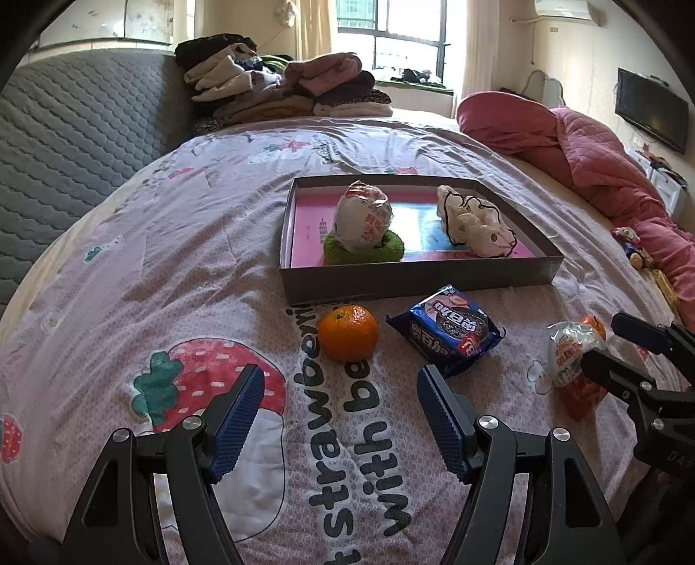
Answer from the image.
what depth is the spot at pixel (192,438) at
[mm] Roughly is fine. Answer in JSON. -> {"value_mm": 63}
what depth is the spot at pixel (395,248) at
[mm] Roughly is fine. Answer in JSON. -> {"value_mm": 236}
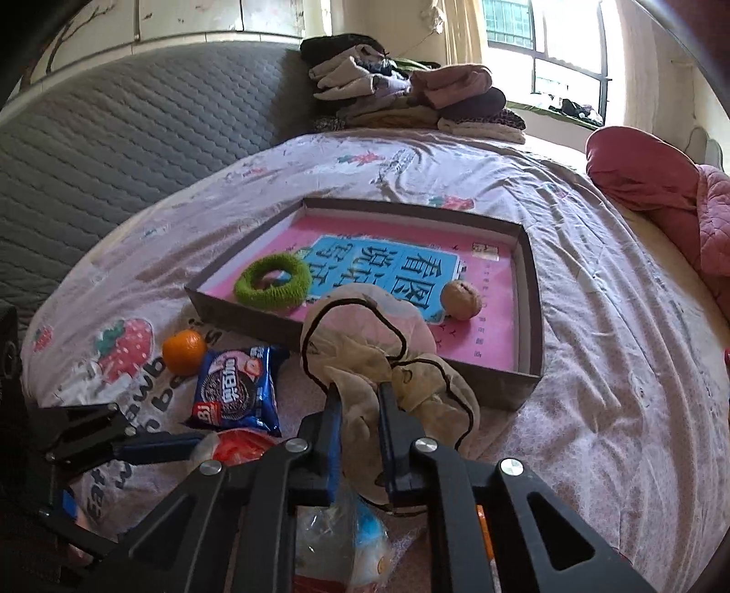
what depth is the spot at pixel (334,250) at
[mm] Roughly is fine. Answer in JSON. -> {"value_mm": 310}
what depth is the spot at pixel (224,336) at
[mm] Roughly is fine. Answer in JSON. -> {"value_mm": 227}
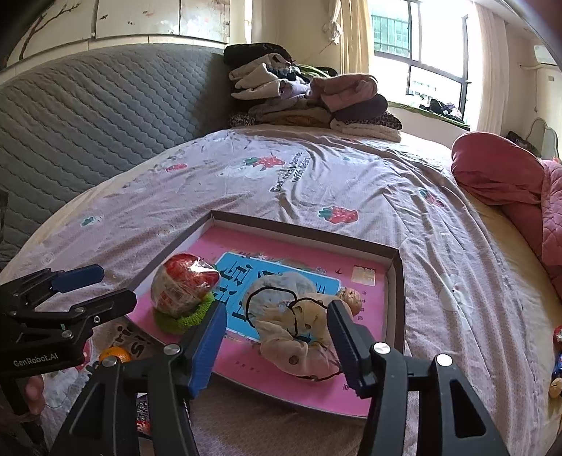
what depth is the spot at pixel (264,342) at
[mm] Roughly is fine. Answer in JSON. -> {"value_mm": 168}
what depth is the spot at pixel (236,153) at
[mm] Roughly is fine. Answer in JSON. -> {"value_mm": 675}
